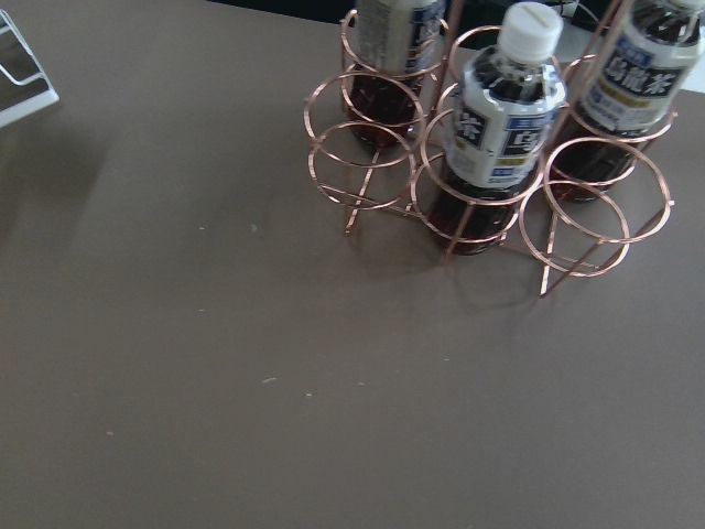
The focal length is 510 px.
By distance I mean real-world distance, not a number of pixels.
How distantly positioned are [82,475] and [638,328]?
450 millimetres

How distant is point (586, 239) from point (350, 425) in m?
0.275

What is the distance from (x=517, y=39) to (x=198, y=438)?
0.332 meters

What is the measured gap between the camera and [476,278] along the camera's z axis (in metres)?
0.443

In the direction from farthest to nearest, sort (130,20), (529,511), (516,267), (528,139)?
(130,20), (516,267), (529,511), (528,139)

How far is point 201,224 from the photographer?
0.432 m

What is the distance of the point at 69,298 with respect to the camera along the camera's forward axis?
394mm

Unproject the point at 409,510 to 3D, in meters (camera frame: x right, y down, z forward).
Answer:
(0.040, 0.173, 0.364)

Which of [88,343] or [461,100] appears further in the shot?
[88,343]

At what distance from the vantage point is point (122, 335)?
38.8 cm

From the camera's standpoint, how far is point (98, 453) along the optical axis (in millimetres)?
355

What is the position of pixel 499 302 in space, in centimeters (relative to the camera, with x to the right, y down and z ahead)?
(12.5, 3.0, 43.7)

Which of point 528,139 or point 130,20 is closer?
point 528,139

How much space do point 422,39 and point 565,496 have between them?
36.4cm

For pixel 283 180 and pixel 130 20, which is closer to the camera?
pixel 283 180

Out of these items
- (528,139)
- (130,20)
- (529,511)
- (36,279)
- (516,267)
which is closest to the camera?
(528,139)

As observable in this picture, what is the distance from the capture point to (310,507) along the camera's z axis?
35.7 centimetres

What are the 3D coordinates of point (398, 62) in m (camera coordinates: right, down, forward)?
(0.037, -0.166, 0.415)

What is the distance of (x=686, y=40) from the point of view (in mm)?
335

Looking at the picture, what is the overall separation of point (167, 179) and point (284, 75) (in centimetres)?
15.7

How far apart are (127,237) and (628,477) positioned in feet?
1.436

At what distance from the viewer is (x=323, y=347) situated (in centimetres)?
40.3

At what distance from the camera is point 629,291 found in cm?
45.6
